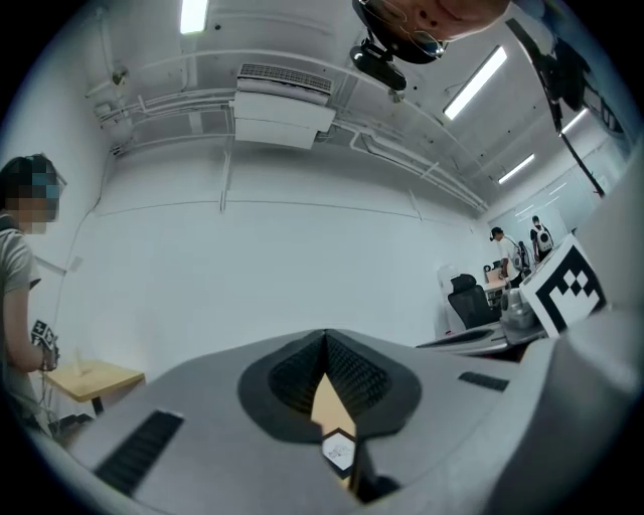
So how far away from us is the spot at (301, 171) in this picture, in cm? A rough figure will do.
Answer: 139 centimetres
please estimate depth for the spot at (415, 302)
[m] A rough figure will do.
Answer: 1.23 metres
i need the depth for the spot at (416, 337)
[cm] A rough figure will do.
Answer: 109 centimetres
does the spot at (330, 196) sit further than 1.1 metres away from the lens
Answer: Yes
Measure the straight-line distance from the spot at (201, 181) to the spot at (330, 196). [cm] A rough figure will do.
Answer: 115 centimetres
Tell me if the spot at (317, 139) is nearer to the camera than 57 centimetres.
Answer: No
